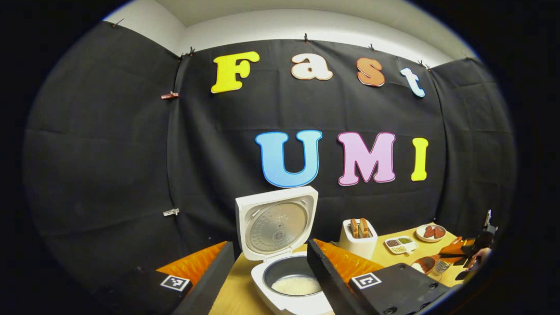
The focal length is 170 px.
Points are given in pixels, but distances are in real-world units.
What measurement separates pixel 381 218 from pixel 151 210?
1.233 m

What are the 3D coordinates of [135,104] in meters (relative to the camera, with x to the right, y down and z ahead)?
(-0.690, -0.313, 0.543)

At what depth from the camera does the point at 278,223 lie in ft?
1.399

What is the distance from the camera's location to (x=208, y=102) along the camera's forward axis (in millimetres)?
823

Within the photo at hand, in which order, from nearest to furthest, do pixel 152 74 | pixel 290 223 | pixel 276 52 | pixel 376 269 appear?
pixel 376 269 < pixel 290 223 < pixel 152 74 < pixel 276 52

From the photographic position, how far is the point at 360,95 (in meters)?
0.809

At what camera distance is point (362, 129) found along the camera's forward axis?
80.3 cm

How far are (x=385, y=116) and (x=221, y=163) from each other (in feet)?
3.136

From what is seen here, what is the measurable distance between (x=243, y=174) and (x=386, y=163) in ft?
2.544

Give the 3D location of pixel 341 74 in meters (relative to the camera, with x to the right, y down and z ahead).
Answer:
(0.370, -0.559, 0.821)

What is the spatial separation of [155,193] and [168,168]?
179mm

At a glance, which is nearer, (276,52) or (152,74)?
(152,74)

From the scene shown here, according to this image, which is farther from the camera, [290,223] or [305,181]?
[305,181]

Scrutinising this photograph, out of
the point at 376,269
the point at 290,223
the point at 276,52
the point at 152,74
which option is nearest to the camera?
the point at 376,269

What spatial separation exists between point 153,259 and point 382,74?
177.0 centimetres

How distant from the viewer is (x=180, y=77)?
0.824 meters

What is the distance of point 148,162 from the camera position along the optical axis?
0.630 metres

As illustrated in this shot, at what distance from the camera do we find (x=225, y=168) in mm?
814

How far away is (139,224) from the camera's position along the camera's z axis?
1.619 ft

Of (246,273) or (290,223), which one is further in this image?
(246,273)

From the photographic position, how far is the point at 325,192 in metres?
0.801

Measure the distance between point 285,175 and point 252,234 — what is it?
45.3cm

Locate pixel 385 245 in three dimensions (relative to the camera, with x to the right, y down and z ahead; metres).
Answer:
(0.535, 0.471, 0.591)
